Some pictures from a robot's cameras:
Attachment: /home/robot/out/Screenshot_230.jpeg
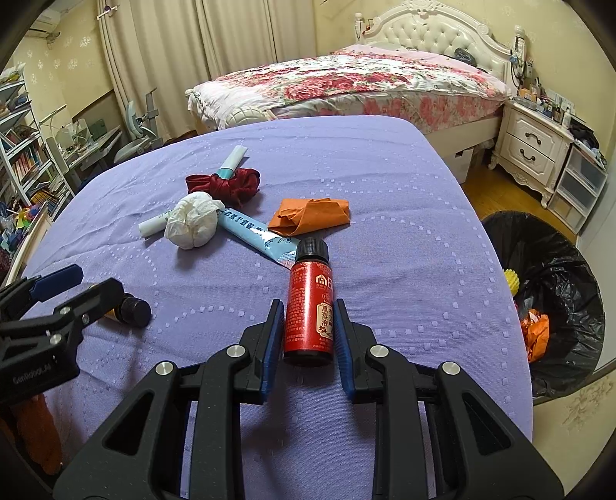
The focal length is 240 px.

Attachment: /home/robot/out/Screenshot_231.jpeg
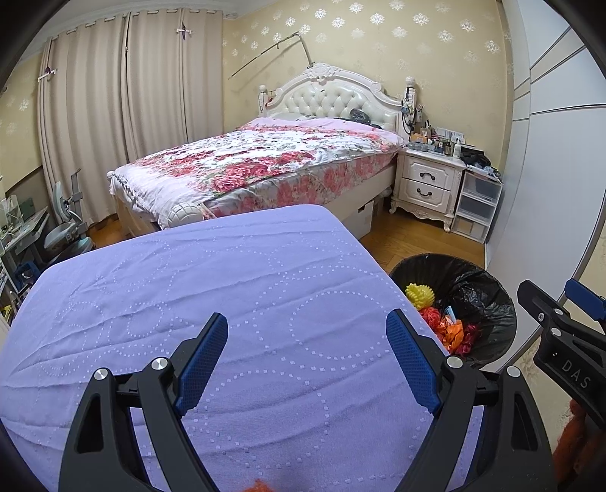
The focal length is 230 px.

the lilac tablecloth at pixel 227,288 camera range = 10.9 inches
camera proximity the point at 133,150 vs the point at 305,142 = the point at 305,142
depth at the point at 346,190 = 44.6 inches
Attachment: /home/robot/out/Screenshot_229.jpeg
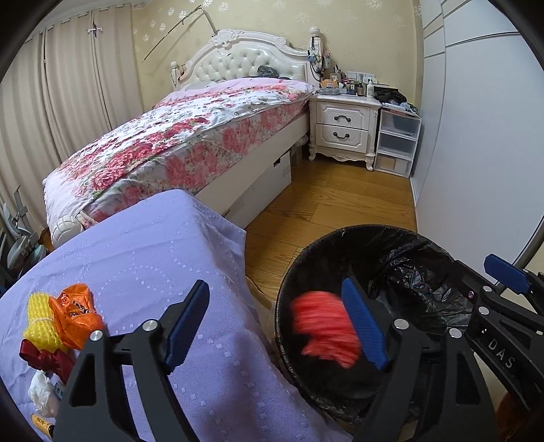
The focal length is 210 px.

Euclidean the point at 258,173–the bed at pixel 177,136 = 20.6 inches
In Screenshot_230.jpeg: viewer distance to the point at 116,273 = 6.5 inches
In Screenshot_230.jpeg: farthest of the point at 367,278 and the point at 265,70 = the point at 265,70
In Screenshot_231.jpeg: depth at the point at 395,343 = 3.9 inches
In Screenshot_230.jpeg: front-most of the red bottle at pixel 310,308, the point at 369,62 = the red bottle at pixel 310,308
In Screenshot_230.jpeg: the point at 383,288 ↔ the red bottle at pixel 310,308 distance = 1.9 inches
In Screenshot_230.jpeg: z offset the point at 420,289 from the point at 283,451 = 1.8 inches
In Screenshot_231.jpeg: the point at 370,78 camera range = 65.8 inches
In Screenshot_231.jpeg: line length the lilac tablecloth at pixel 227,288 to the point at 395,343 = 8.9 inches
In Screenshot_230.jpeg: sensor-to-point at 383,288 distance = 5.1 inches
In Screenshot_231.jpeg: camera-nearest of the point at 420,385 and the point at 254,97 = the point at 420,385
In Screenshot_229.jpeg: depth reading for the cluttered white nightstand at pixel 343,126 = 53.0 inches
